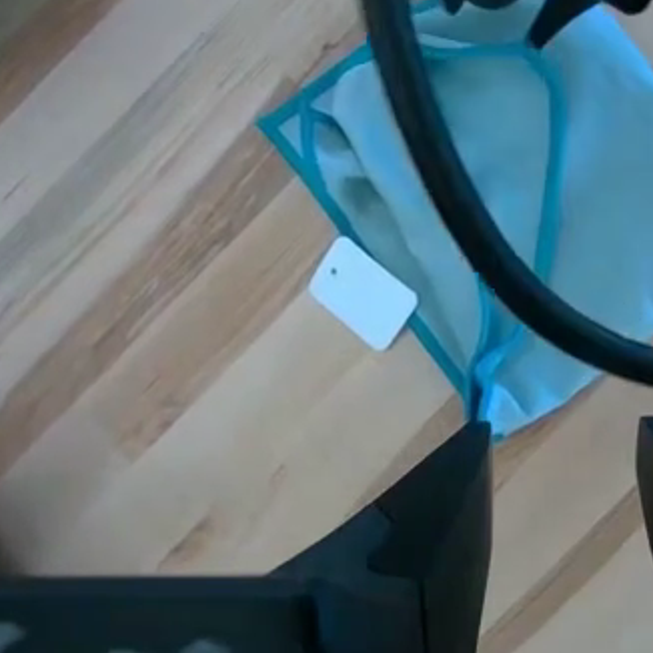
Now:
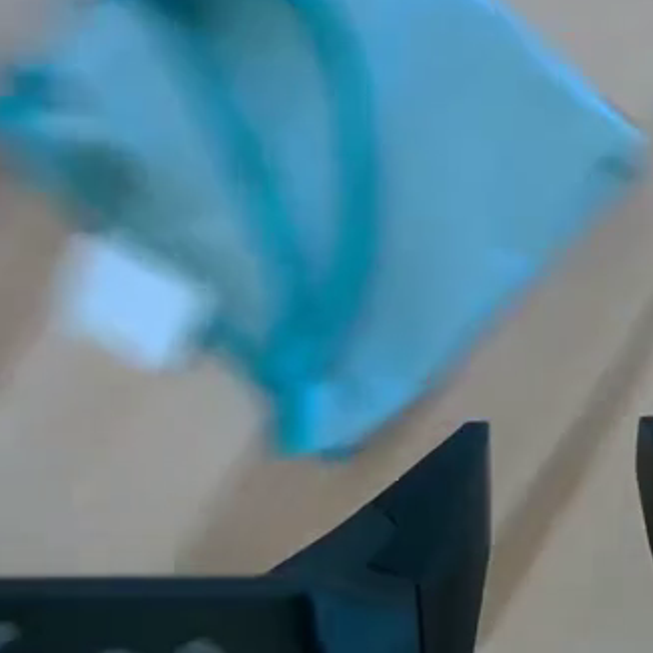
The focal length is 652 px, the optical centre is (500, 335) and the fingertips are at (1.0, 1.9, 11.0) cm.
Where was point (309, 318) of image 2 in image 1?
[493, 327]
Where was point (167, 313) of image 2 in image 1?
[388, 303]
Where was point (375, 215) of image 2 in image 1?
[555, 256]
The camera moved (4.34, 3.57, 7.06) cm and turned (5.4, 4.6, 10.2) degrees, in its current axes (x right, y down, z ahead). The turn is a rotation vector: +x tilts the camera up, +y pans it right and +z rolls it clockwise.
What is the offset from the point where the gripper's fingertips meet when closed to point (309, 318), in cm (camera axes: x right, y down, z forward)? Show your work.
Same point in image 1: (493, 327)
Lens distortion: small
Corrected for the turn = (493, 327) rotated by (-5.4, -4.6, -10.2) degrees = (445, 394)
Parallax in x = 445 − 309 = 136 px
Pixels from centre = 445 − 500 = -55 px
Depth = (focal length × move right − pixels from centre × move ahead) / parallax = (652 × 4.34 − (-55) × 7.06) / 136 = (2829.68 − (-388.3)) / 136 = 3217.98 / 136 = 23.7 cm
Right of the camera = (x − centre x) × depth / focal length = (309 − 500) × 23.7 / 652 = -6.9 cm
Down from the camera = (y − centre y) × depth / focal length = (318 − 335) × 23.7 / 652 = -0.6 cm
Offset = (right, down, depth) − fingertips = (-6.9, -0.6, 23.7) − (1.0, 1.9, 11.0) = (-7.9, -2.5, 12.7) cm
Is that point where the fingertips would close? no
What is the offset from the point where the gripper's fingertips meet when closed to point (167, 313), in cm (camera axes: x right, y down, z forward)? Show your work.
Same point in image 1: (388, 303)
Lens distortion: small
Corrected for the turn = (388, 303) rotated by (-5.4, -4.6, -10.2) degrees = (335, 390)
Parallax in x = 335 − 167 = 168 px
Pixels from centre = 335 − 500 = -165 px
Depth = (focal length × move right − pixels from centre × move ahead) / parallax = (652 × 4.34 − (-165) × 7.06) / 168 = (2829.68 − (-1164.9)) / 168 = 3994.58 / 168 = 23.8 cm
Right of the camera = (x − centre x) × depth / focal length = (167 − 500) × 23.8 / 652 = -12.2 cm
Down from the camera = (y − centre y) × depth / focal length = (313 − 335) × 23.8 / 652 = -0.8 cm
Offset = (right, down, depth) − fingertips = (-12.2, -0.8, 23.8) − (1.0, 1.9, 11.0) = (-13.2, -2.7, 12.8) cm
Is that point where the fingertips would close? no
